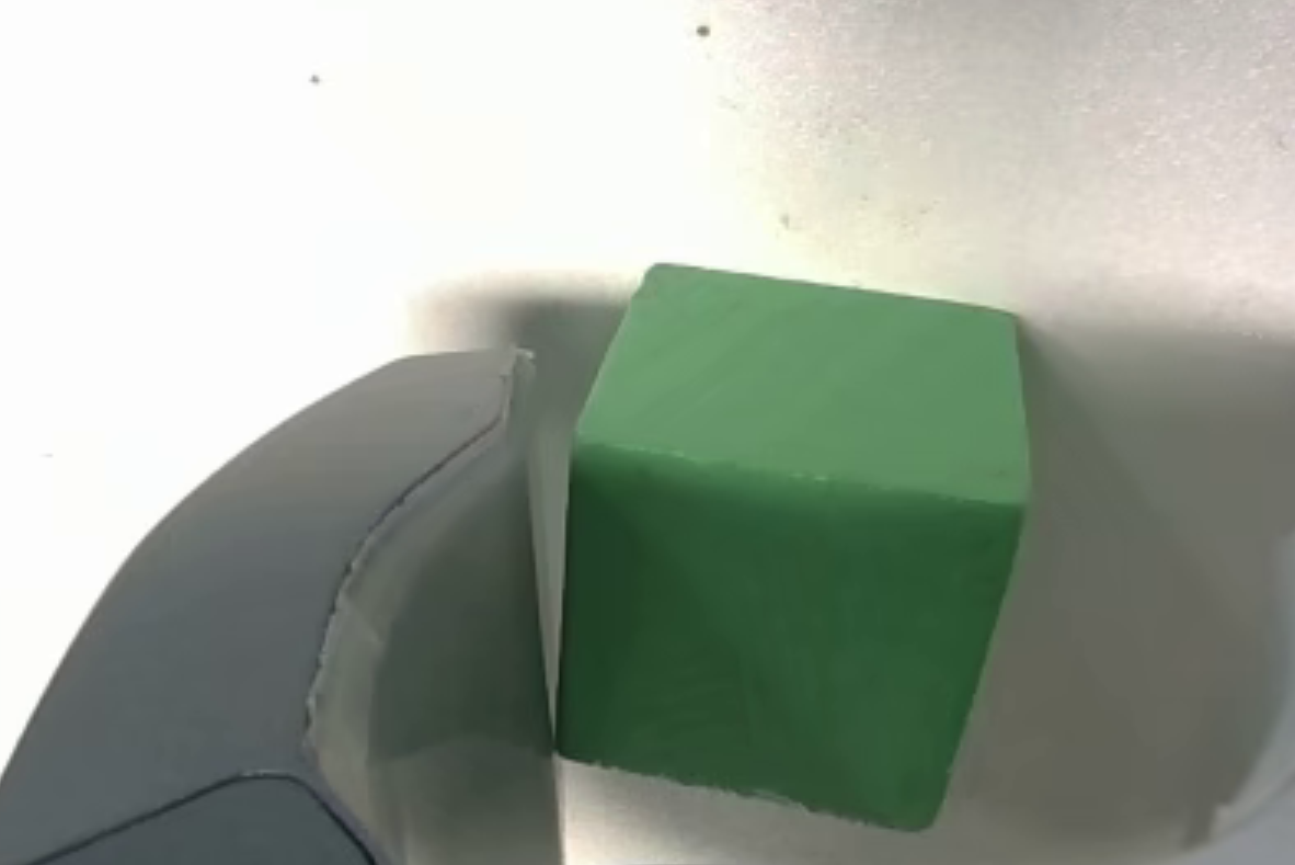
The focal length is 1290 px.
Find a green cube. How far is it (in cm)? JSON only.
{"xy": [800, 465], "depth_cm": 10.9}
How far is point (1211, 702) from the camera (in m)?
0.157
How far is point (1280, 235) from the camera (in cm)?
12.6
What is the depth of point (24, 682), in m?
0.218
